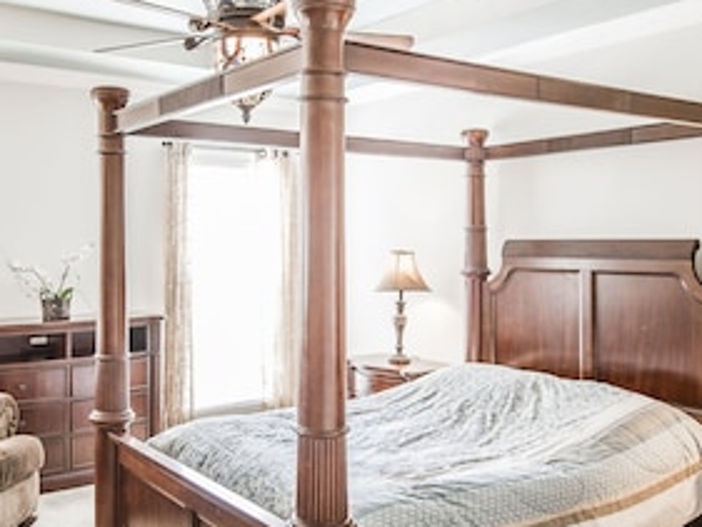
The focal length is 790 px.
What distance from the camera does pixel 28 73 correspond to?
199 inches

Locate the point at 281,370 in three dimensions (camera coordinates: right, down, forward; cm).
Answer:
(-54, 83, 615)

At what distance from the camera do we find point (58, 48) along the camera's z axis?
4.63m

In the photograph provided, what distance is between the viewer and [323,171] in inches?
82.7

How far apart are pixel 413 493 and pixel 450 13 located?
110 inches

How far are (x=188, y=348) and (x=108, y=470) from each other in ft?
7.57

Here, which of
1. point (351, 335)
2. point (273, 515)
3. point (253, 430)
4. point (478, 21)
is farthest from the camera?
point (351, 335)

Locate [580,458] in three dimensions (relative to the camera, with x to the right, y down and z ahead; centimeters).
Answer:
(88, 74, 306)

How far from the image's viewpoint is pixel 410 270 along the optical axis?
505 cm

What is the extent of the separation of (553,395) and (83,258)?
3258 mm

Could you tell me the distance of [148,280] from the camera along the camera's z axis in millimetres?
5682

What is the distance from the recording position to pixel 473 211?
4.71 m

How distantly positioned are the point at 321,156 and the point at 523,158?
2.74 metres

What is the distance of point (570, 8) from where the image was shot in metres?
3.92

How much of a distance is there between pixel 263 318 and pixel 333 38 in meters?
4.29

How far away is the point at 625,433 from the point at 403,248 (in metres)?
2.61

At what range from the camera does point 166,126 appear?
3.51 metres

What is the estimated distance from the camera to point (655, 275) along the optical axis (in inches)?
152

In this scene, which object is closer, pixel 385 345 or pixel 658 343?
pixel 658 343

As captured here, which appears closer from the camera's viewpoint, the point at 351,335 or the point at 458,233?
the point at 458,233

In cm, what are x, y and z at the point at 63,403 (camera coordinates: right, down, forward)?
(-173, 84, 477)

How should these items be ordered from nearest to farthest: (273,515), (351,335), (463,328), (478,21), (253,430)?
1. (273,515)
2. (253,430)
3. (478,21)
4. (463,328)
5. (351,335)
